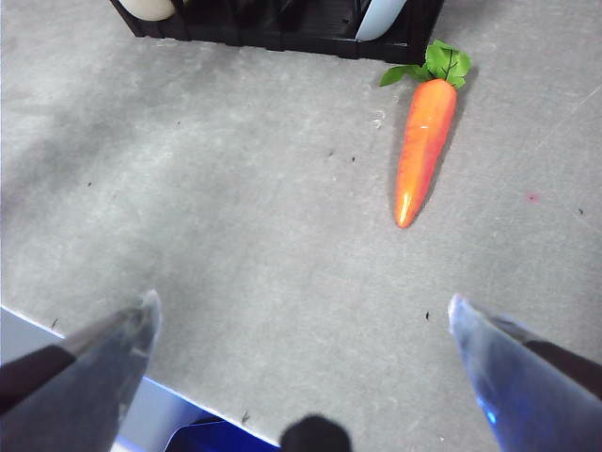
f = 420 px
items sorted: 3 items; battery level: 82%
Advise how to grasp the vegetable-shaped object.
Grip gently across its thicker middle.
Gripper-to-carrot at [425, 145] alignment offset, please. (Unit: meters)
right by 0.102 and up by 0.003
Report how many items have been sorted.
3 items have been sorted.
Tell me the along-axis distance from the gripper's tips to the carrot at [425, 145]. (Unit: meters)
0.251
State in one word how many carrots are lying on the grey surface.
One
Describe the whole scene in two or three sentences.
A worn grey surface with small specks and marks fills most of the view, and an orange carrot with green leaves lies on it. A black rack or crate holding light-coloured items is partly visible at the top edge. Two blurry gripper fingers reach in from the lower corners, and something blue shows beyond the surface at the lower left.
